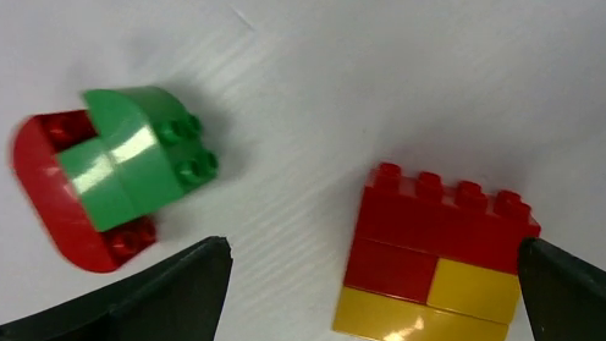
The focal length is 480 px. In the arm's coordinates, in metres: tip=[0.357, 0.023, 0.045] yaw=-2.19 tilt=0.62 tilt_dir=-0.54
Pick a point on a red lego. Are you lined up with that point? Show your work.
Red lego: at (45, 135)
Going straight down, the gripper lands at: (374, 229)
Offset right in the image ≈ -0.116 m
Offset up in the image ≈ 0.032 m
Image right, in the arm's axes = (cos(yaw), sin(yaw)) = (cos(-2.19), sin(-2.19)) = (-0.580, -0.814)
Image up, in the arm's axes = (-sin(yaw), cos(yaw)) = (0.814, -0.580)
Move = offset right × image right + offset up × image up = -0.116 × (-0.580, -0.814) + 0.032 × (0.814, -0.580) = (0.093, 0.076) m
New position = tip + move = (0.357, 0.023) + (0.093, 0.076) = (0.450, 0.099) m
Distance to move = √(0.093² + 0.076²) = 0.120 m
Lined up (within 0.02 m)? 0.120 ≥ 0.02, so no
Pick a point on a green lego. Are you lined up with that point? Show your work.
Green lego: at (161, 161)
Going straight down, the gripper lands at: (374, 229)
Offset right in the image ≈ -0.074 m
Offset up in the image ≈ 0.023 m
Image right, in the arm's axes = (cos(yaw), sin(yaw)) = (cos(-2.19), sin(-2.19)) = (-0.580, -0.814)
Image up, in the arm's axes = (-sin(yaw), cos(yaw)) = (0.814, -0.580)
Move = offset right × image right + offset up × image up = -0.074 × (-0.580, -0.814) + 0.023 × (0.814, -0.580) = (0.062, 0.047) m
New position = tip + move = (0.357, 0.023) + (0.062, 0.047) = (0.419, 0.070) m
Distance to move = √(0.062² + 0.047²) = 0.078 m
Lined up (within 0.02 m)? 0.078 ≥ 0.02, so no
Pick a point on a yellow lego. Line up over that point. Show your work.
Yellow lego: at (381, 318)
Going straight down, the gripper lands at: (374, 229)
Offset right in the image ≈ 0.002 m
Offset up in the image ≈ -0.034 m
Image right, in the arm's axes = (cos(yaw), sin(yaw)) = (cos(-2.19), sin(-2.19)) = (-0.580, -0.814)
Image up, in the arm's axes = (-sin(yaw), cos(yaw)) = (0.814, -0.580)
Move = offset right × image right + offset up × image up = 0.002 × (-0.580, -0.814) + (-0.034) × (0.814, -0.580) = (-0.029, 0.018) m
New position = tip + move = (0.357, 0.023) + (-0.029, 0.018) = (0.328, 0.041) m
Distance to move = √((-0.029)² + 0.018²) = 0.034 m
Lined up to begin with (within 0.02 m)? 0.034 ≥ 0.02, so no
